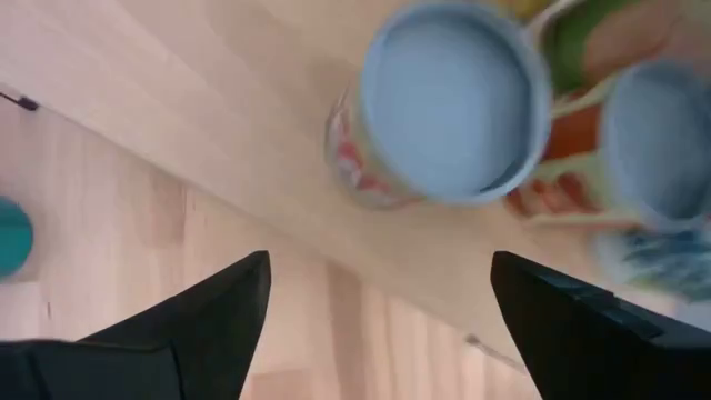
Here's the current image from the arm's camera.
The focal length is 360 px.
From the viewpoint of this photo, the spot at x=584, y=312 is 70 mm away.
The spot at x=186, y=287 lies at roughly 271 mm from the camera.
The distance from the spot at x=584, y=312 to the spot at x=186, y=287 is 267 mm.
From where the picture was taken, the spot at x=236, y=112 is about 151 mm away.
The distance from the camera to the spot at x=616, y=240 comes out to 169 mm.
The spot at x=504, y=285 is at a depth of 100 mm.
